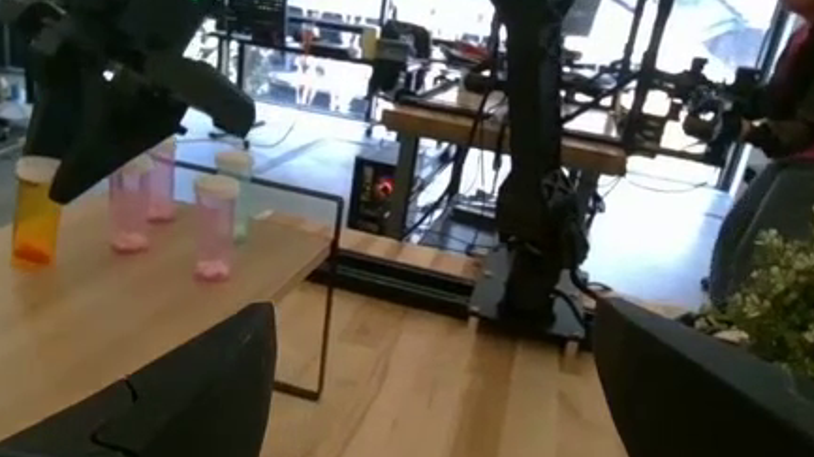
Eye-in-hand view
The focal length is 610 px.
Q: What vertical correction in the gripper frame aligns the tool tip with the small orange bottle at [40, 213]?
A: Down by 5.6 centimetres
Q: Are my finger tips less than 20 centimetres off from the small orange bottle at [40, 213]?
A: Nope
